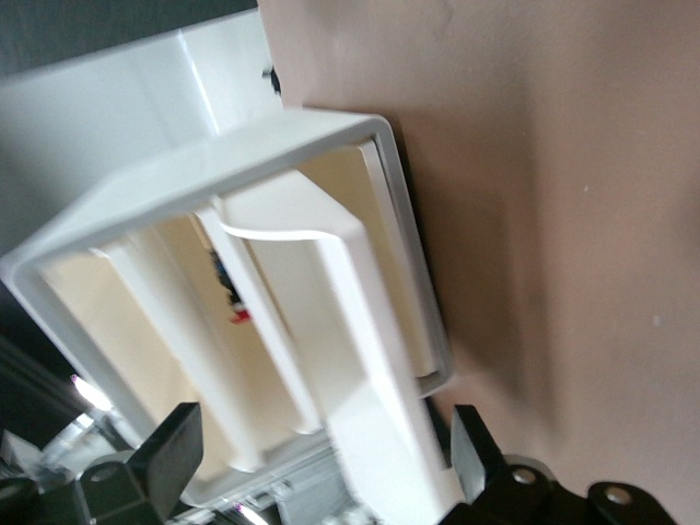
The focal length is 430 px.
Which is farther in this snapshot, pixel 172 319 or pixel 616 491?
pixel 172 319

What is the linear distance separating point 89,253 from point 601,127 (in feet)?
1.00

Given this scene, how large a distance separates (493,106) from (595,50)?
2.68 inches

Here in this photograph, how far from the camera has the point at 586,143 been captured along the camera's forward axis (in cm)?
16.8

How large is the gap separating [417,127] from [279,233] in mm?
143

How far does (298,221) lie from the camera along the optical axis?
0.747ft

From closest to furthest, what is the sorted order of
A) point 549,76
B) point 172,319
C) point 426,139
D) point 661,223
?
point 661,223 → point 549,76 → point 426,139 → point 172,319

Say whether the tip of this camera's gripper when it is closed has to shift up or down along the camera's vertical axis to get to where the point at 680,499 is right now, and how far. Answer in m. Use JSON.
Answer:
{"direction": "down", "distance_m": 0.045}

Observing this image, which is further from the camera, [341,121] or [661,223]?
[341,121]

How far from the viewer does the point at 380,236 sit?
401mm

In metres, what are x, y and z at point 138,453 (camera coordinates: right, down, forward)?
(-0.060, 0.052, 0.117)

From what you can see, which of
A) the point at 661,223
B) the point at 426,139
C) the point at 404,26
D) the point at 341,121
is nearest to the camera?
the point at 661,223

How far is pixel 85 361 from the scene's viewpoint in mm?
326

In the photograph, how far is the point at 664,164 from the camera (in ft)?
0.46

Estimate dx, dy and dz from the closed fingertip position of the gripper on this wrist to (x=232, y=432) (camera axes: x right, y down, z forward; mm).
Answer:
(-99, 88, 218)

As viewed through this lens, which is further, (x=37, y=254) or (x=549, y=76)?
(x=37, y=254)

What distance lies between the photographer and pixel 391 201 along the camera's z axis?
1.165ft

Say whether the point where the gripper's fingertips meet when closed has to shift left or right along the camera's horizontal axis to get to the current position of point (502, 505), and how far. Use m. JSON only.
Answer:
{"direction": "right", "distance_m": 0.043}

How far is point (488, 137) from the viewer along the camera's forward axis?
0.750ft

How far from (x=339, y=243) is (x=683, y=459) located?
0.18 meters

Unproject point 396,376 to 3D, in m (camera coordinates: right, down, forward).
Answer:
(0.024, 0.061, 0.236)

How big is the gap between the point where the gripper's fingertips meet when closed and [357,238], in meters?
0.09

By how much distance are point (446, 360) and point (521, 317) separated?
0.596 feet

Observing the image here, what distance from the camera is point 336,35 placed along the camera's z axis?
0.39 meters

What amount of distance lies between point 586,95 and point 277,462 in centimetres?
40.3

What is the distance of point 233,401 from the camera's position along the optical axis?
1.263ft

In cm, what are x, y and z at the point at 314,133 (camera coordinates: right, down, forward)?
(-3.1, -10.5, 33.3)
